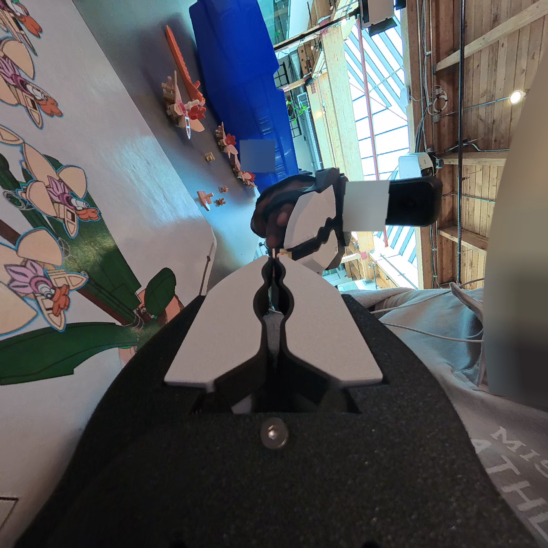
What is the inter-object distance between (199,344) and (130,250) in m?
0.063

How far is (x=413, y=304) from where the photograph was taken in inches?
13.08

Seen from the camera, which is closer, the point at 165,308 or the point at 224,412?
the point at 224,412

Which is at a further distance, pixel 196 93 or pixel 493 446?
pixel 196 93

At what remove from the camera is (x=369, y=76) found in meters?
4.918

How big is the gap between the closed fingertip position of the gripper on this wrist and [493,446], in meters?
0.224

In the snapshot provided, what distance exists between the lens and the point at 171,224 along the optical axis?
14.8cm

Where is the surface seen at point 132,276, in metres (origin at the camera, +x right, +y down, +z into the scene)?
(-0.063, 0.001, 0.103)

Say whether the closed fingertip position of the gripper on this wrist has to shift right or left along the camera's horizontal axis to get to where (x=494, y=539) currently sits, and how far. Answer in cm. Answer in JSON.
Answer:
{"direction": "right", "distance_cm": 3.6}

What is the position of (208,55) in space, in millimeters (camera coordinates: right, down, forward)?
(-94, -313, 330)

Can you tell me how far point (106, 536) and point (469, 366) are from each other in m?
0.297

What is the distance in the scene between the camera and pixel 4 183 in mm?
66

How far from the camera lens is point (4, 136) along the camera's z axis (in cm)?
7.0

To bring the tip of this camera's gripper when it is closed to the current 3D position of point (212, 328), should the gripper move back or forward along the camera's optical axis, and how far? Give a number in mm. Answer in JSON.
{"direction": "back", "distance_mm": 63}

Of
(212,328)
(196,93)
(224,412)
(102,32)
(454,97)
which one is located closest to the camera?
(224,412)

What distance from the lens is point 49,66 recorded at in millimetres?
93

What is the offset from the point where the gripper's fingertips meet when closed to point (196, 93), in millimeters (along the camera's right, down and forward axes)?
(-88, -198, 119)

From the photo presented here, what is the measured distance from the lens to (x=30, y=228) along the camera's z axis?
70 millimetres

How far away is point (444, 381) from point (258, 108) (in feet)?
1.375

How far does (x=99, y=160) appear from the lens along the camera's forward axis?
4.09 inches

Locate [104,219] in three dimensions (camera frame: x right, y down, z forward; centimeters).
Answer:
(-7.2, -2.3, 9.7)

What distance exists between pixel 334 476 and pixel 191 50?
19.19 inches

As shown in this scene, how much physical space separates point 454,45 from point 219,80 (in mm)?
4757

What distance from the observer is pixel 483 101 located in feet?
9.687

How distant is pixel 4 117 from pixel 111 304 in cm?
6.7

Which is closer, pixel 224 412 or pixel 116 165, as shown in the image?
pixel 224 412

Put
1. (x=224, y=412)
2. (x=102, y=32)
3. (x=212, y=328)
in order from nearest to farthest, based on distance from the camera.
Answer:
(x=224, y=412), (x=212, y=328), (x=102, y=32)
